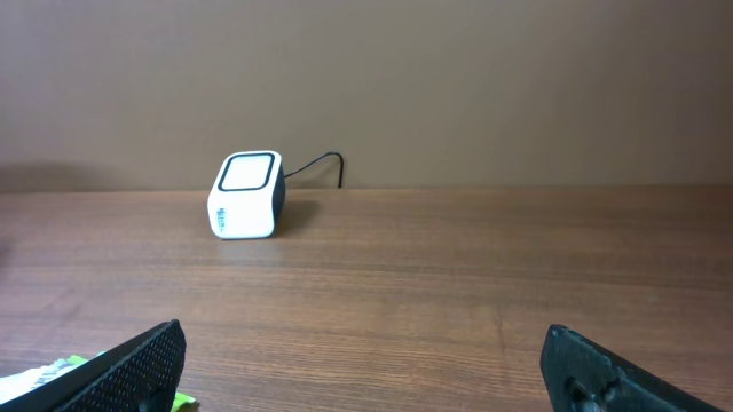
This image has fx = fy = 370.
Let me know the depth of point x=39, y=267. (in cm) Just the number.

48.0

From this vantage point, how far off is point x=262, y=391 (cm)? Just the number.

29.1

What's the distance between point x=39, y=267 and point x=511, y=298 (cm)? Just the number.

58.0

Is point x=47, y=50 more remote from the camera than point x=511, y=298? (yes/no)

yes

